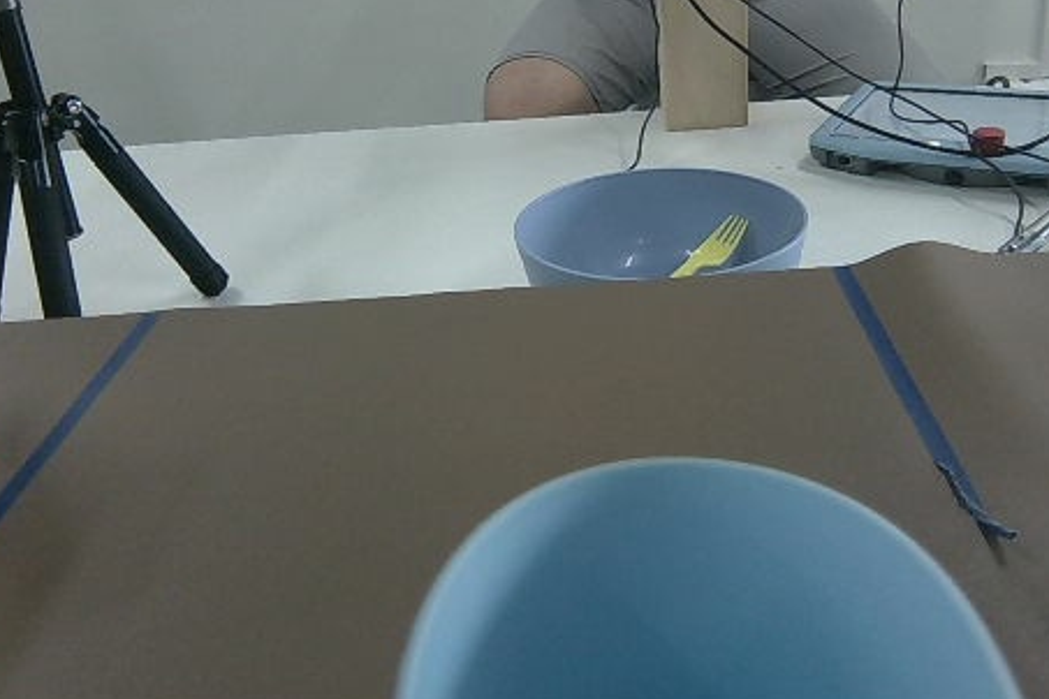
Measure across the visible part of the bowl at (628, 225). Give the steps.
Real size ≈ 19.5 cm
Opposite edges: (514, 233), (803, 214)
Apparent size = √((803 - 514)² + (233 - 214)²) = 290 px
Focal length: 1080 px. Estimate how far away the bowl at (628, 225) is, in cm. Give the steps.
Depth = focal length × real size / apparent size = 1080 × 19.5 / 290 = 72.6 cm
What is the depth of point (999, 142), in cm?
97.1
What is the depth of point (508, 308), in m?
0.598
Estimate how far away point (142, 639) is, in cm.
38.1
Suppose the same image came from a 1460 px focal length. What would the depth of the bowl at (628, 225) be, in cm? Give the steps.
Depth = focal length × real size / apparent size = 1460 × 19.5 / 290 = 98.2 cm
